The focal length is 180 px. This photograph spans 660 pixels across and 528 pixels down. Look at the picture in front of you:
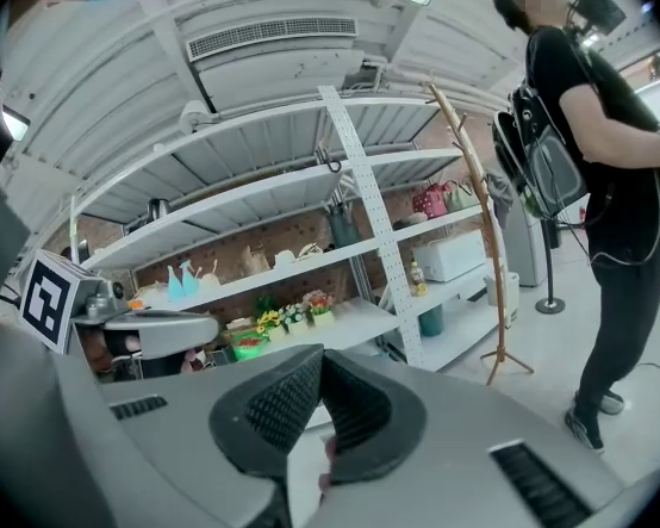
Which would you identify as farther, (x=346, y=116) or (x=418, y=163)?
(x=418, y=163)

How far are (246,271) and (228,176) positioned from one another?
79.8 centimetres

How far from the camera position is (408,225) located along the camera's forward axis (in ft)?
3.06

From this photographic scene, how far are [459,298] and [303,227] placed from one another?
1724 mm

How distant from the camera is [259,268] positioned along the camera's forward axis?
104.2 cm

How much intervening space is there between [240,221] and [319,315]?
0.87 m

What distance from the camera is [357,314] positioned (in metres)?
1.12

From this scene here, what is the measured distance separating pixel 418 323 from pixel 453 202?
925 millimetres

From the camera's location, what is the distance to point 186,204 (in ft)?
4.14

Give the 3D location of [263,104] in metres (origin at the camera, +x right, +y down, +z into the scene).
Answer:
(-0.577, -1.403, 1.212)

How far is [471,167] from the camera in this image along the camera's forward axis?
688 mm

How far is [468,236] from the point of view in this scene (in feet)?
3.48

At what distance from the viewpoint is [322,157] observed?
1.39 metres

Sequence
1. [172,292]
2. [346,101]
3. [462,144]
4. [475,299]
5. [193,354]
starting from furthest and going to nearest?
[475,299]
[346,101]
[172,292]
[462,144]
[193,354]

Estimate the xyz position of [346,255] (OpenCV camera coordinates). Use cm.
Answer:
(7.5, -3.9, 83.5)

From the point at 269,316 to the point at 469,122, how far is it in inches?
139.89

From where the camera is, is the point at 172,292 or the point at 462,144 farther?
the point at 172,292

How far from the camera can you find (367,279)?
1.45 meters

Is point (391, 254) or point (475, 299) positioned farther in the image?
point (475, 299)

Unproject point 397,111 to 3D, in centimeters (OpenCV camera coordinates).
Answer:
(48.4, -108.5, 101.0)

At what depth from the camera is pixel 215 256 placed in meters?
1.33

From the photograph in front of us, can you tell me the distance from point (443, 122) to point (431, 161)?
1.46 m

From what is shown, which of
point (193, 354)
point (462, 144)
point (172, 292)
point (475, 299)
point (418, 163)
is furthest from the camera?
point (475, 299)
